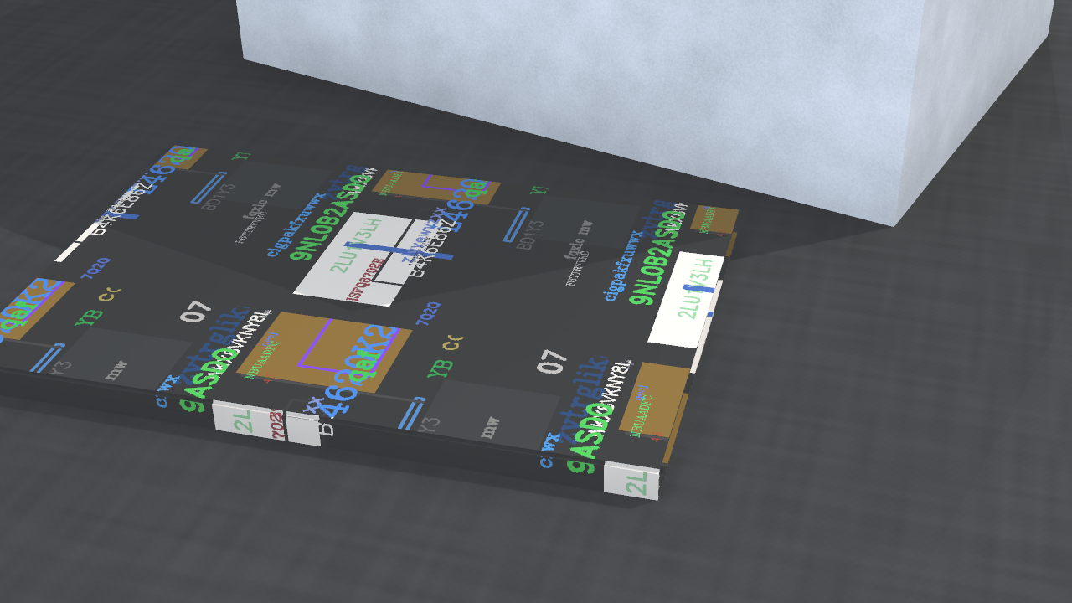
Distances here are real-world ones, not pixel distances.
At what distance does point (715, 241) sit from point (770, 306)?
0.03 m

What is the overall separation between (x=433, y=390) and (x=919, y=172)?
21.1 centimetres

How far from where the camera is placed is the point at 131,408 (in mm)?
434

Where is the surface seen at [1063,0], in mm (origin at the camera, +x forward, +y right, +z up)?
(702, 250, 143)

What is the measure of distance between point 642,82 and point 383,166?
0.341ft

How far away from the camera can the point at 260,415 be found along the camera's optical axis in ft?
1.38

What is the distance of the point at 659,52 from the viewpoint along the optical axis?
21.27 inches

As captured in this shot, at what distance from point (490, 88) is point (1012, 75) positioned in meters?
0.22

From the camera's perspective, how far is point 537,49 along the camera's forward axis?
56.9 centimetres

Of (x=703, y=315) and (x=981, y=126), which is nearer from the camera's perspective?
(x=703, y=315)

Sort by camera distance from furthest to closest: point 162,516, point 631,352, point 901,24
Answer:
point 901,24 → point 631,352 → point 162,516

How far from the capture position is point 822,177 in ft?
1.74

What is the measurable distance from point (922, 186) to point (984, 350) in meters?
0.10

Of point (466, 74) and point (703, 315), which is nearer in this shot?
point (703, 315)

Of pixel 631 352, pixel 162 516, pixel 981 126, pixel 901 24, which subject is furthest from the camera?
pixel 981 126

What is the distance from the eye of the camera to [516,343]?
0.45 m

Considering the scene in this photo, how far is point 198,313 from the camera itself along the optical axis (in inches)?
18.24

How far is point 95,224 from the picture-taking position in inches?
20.16

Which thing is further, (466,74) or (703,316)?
(466,74)

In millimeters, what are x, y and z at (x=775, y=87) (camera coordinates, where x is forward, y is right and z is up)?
(522, 85, 75)

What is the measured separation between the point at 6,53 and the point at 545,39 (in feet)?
0.86

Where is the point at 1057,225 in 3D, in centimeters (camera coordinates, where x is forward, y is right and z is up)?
(52.3, 18.4, 2.7)

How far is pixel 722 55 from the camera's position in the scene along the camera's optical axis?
52.7 cm
